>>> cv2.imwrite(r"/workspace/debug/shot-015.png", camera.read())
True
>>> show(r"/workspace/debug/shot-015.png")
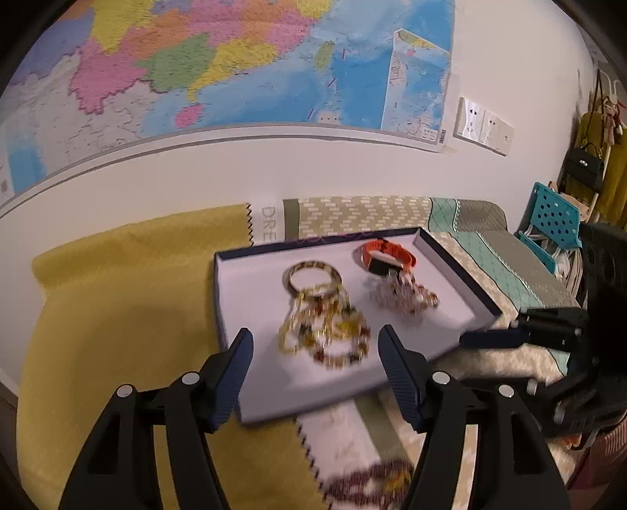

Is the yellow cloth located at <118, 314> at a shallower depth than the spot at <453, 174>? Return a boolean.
True
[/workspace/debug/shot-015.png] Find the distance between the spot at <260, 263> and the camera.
About 27.7cm from the camera.
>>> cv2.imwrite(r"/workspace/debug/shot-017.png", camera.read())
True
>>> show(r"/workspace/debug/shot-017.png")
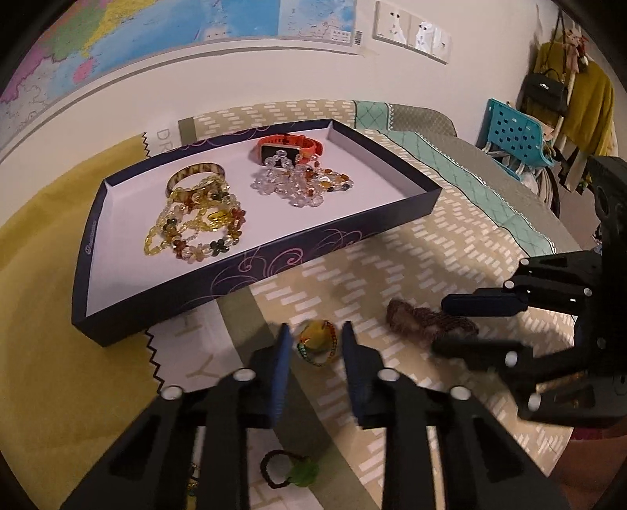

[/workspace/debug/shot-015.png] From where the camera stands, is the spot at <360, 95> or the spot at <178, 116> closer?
That would be the spot at <178, 116>.
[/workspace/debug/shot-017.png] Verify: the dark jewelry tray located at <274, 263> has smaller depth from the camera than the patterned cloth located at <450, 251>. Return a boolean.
True
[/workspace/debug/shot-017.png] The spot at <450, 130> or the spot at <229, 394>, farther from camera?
Probably the spot at <450, 130>.
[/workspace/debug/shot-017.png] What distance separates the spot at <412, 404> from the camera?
It's 6.0cm away.
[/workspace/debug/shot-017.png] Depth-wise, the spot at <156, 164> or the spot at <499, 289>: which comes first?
The spot at <499, 289> is closer.
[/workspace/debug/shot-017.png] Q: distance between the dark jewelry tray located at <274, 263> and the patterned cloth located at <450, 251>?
Looks like 14.7cm.
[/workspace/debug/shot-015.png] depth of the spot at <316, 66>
Around 22.9cm.
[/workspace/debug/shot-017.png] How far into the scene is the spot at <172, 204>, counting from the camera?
The camera is 18.0cm from the spot at <172, 204>.
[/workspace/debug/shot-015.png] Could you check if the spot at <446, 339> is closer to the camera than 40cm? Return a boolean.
True
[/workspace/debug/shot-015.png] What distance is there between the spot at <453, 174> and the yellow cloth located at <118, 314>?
approx 62.3cm
